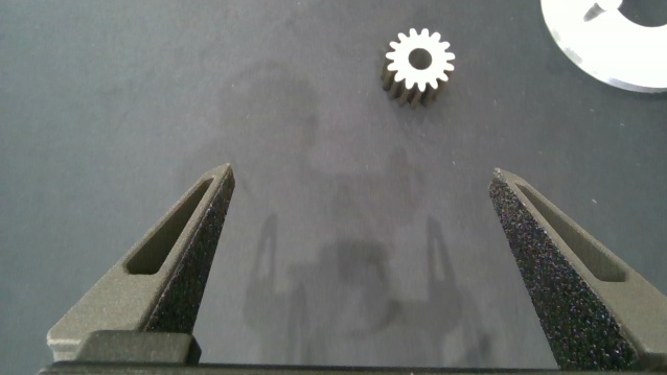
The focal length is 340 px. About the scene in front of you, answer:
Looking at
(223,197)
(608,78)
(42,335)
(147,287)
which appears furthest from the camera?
(608,78)

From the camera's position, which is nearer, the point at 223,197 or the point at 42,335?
the point at 223,197

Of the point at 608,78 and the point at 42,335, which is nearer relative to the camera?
the point at 42,335

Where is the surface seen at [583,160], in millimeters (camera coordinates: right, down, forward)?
(167, -18, 224)

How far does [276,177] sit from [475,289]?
144mm

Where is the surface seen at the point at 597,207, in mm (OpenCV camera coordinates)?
(172, 13, 219)

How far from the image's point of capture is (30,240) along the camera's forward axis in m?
0.211

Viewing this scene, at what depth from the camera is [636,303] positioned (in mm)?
71

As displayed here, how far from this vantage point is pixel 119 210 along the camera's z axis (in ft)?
0.704

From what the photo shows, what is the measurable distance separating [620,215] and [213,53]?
29.2 cm

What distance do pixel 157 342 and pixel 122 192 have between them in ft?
0.619

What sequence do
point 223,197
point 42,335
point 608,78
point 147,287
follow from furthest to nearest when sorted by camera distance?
point 608,78 > point 42,335 > point 223,197 > point 147,287

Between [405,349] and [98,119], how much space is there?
247mm

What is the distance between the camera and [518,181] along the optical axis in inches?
4.47

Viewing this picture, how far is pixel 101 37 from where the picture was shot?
234 mm

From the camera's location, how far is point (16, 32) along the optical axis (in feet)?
0.768

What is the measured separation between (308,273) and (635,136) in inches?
9.32

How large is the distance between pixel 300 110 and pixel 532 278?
0.171 metres

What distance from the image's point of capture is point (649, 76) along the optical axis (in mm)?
226

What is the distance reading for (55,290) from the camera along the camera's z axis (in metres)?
0.206

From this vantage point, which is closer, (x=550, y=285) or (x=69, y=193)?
(x=550, y=285)

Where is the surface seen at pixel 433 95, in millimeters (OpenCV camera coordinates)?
(66, -61, 223)

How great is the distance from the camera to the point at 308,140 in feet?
0.736
